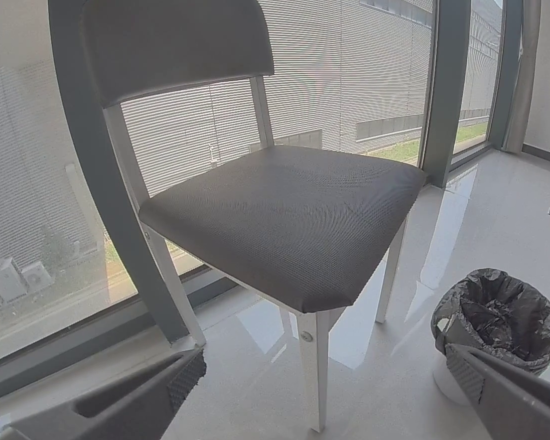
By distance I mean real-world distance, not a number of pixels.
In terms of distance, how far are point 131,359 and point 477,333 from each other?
809 mm

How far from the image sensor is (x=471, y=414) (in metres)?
0.376

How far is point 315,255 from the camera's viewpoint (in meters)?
0.261

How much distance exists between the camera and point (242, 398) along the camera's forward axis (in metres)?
0.519

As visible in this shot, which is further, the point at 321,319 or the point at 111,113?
the point at 111,113

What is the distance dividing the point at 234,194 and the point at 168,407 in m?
0.328

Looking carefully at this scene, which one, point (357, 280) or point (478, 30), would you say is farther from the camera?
point (478, 30)

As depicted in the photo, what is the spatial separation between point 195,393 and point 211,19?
781 millimetres

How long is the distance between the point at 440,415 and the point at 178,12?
2.999 ft

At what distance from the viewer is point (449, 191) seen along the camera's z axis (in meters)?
1.261

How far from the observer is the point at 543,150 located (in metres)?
1.714

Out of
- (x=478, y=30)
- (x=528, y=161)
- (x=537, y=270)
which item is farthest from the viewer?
(x=528, y=161)

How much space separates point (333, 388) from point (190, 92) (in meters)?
0.765

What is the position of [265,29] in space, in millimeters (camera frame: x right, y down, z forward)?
(-34, -425, 511)

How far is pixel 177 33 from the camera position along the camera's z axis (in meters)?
0.364

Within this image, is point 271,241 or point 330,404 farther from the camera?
point 330,404

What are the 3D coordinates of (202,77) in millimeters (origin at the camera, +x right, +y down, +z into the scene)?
(-134, -250, 426)

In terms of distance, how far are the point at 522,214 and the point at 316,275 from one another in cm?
146.1

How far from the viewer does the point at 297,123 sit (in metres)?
0.860

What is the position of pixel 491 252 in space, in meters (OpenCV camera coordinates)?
(0.849, 0.128, 0.811)

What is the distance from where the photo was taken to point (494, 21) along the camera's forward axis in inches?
52.96

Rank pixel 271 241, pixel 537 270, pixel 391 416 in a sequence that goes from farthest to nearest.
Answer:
pixel 537 270 > pixel 391 416 > pixel 271 241

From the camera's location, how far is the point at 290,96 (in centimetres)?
80.0
